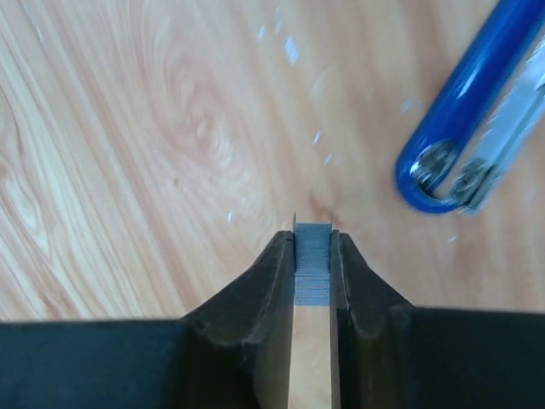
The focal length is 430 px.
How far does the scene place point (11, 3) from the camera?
0.17m

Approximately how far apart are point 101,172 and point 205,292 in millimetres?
75

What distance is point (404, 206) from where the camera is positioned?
19.7 cm

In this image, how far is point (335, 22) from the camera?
17.0cm

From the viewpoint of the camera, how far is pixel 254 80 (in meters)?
0.18

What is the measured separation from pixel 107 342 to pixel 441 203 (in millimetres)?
179

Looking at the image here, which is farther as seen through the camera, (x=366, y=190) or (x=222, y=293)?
(x=366, y=190)

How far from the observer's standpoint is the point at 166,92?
18.4cm

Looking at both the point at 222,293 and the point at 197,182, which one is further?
the point at 197,182

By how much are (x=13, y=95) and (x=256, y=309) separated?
6.38 inches

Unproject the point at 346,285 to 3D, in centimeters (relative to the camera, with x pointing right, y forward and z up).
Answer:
(1.6, 9.4, -1.8)

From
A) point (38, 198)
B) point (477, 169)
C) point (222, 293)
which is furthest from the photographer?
point (38, 198)

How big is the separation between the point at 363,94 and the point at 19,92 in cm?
14.4

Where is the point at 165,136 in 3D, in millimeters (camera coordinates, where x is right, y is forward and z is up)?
(-46, 191, 29)

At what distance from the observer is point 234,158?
193 mm

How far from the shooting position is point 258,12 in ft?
0.56

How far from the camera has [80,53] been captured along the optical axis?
0.590ft

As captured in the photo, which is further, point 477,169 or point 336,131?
point 336,131

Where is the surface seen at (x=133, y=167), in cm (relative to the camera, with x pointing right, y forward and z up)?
(-6.1, 19.7, 1.7)

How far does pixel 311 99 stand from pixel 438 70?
5.5 cm

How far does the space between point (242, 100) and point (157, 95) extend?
0.116 feet

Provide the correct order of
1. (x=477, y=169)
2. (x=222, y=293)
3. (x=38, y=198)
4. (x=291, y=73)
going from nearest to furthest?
(x=222, y=293), (x=477, y=169), (x=291, y=73), (x=38, y=198)

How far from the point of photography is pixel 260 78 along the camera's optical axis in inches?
7.07
